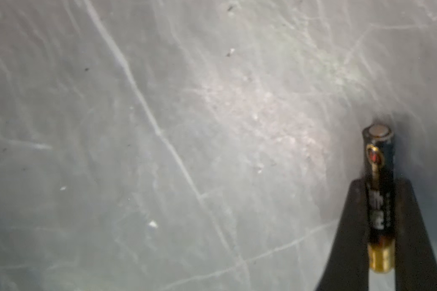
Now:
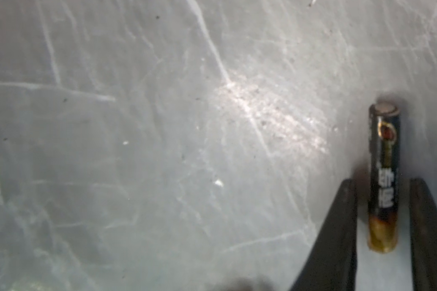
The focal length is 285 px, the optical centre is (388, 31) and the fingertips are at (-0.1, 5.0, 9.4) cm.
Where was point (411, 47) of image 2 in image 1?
[326, 92]
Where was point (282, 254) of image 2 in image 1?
out of view
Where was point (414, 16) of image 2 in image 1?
[327, 63]
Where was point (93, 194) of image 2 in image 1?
[35, 237]
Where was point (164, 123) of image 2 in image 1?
[98, 169]
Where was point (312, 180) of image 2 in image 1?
[241, 220]
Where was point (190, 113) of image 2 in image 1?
[122, 159]
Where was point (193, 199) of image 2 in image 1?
[130, 240]
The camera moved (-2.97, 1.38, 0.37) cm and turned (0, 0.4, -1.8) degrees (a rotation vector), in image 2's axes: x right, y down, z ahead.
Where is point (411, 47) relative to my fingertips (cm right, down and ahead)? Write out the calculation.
Match in image 1: (326, 92)
Lens distortion: small
Corrected for the turn = (326, 92) rotated by (0, -0.4, 1.8) degrees = (322, 90)
Parallax in x = 322 − 411 = -89 px
Pixels from centre = 322 − 388 = -66 px
Depth = (focal length × move right − pixels from centre × move ahead) ÷ parallax = (285 × (-2.97) − (-66) × 0.37) ÷ (-89) = (-846.45 − (-24.42)) ÷ (-89) = -822.03 ÷ (-89) = 9.2 cm
Right of the camera = (x − centre x) × depth ÷ focal length = (411 − 388) × 9.2 ÷ 285 = 0.7 cm
Down from the camera = (y − centre y) × depth ÷ focal length = (47 − 31) × 9.2 ÷ 285 = 0.5 cm
Offset = (right, down, depth) − fingertips = (0.7, 0.5, 9.2) − (-0.1, 5.0, 9.4) = (0.8, -4.5, -0.2) cm
Would closing now pinch that exact spot? no
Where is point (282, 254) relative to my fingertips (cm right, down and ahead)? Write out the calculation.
Match in image 1: out of view, so can't triangulate
Estimated depth ≈ 10.3 cm
Right of the camera ≈ -3.8 cm
Down from the camera ≈ 7.6 cm
Offset = (right, down, depth) − fingertips = (-3.8, 7.6, 10.3) − (-0.1, 5.0, 9.4) = (-3.7, 2.6, 0.9) cm
Would closing now pinch that exact spot? no
